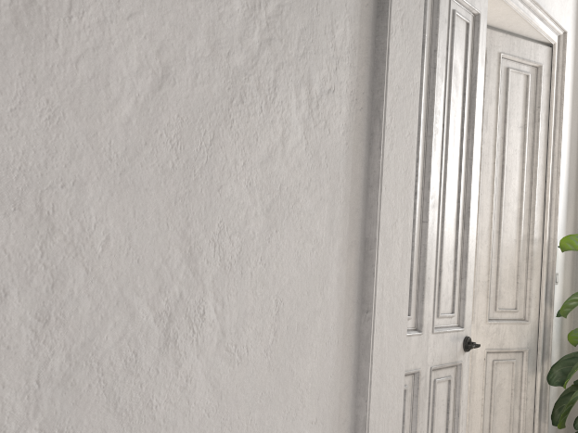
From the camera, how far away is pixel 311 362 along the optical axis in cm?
290

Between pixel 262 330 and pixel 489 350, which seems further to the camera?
pixel 489 350

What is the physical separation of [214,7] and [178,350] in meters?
1.00

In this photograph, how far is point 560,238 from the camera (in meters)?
5.36

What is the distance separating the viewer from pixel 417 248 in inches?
144

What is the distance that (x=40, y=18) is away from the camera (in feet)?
6.39

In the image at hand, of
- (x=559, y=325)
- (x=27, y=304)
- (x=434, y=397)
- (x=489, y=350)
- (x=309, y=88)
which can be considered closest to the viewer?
(x=27, y=304)

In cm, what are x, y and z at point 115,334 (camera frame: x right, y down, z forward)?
(-45, 30, 214)

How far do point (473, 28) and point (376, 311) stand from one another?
170cm

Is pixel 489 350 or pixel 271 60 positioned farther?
pixel 489 350

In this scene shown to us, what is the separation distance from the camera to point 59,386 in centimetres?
200

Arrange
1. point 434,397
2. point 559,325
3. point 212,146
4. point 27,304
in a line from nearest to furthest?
point 27,304, point 212,146, point 434,397, point 559,325

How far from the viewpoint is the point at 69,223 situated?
2.02m

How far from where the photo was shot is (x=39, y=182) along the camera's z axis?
1947 mm

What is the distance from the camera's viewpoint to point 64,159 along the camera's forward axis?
6.58 feet

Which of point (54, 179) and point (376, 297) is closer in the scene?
point (54, 179)

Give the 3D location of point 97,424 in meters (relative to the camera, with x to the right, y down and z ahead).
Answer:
(-0.48, 0.53, 2.09)

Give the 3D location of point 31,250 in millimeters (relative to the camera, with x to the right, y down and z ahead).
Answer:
(-591, 80, 1930)

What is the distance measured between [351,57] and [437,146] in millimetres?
866

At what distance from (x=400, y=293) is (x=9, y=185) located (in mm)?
1954

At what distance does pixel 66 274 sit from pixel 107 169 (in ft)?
0.95

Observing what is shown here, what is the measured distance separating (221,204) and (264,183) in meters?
0.23

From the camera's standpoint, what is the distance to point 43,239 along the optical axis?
6.42 ft
